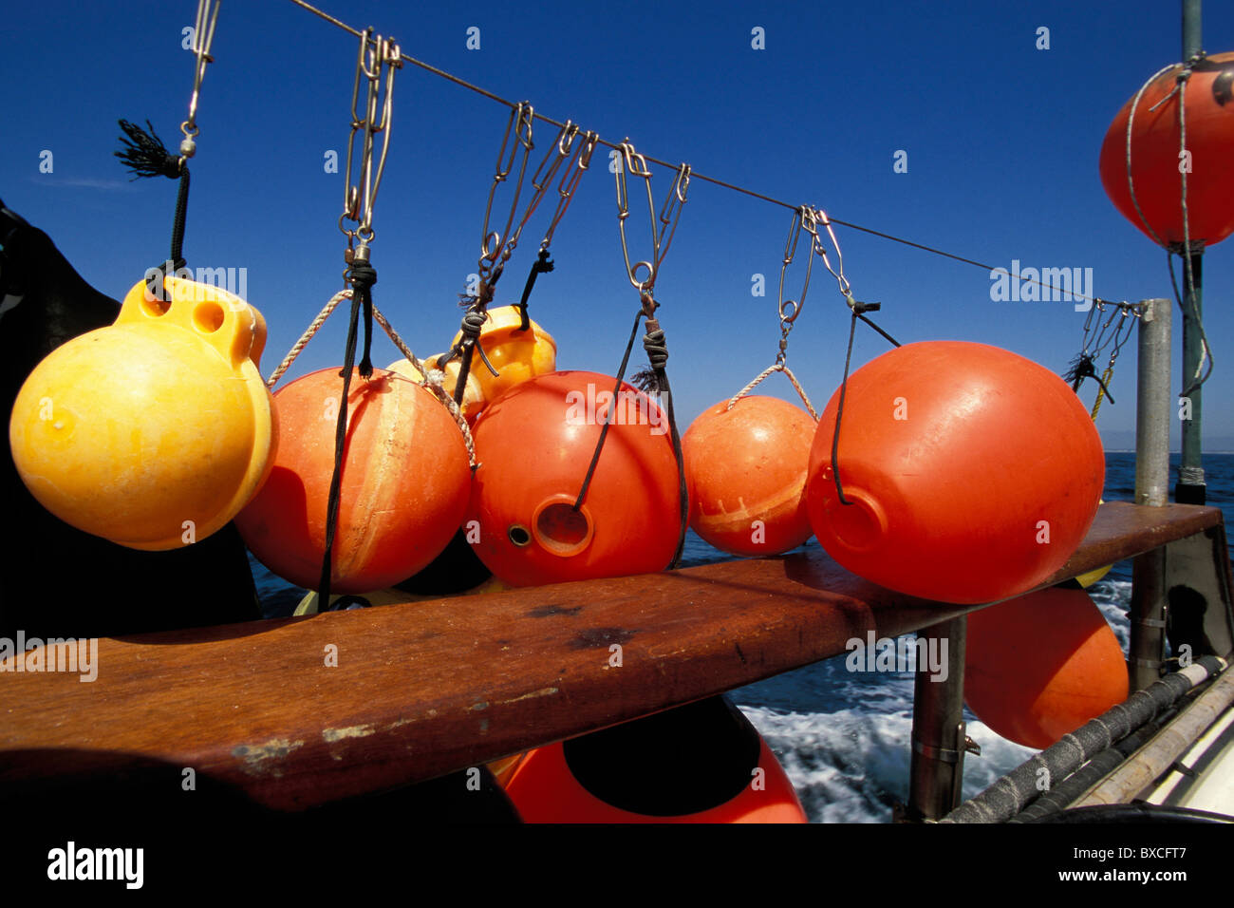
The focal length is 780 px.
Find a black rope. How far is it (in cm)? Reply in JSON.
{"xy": [359, 299], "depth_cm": 93.9}
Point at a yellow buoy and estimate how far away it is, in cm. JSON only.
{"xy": [149, 420], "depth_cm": 71.5}
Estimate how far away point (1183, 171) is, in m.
1.723
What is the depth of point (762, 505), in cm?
121.1
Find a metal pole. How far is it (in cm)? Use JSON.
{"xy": [1152, 492], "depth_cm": 191.4}
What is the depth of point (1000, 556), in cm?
87.7
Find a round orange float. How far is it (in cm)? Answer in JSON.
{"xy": [658, 773], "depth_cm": 98.3}
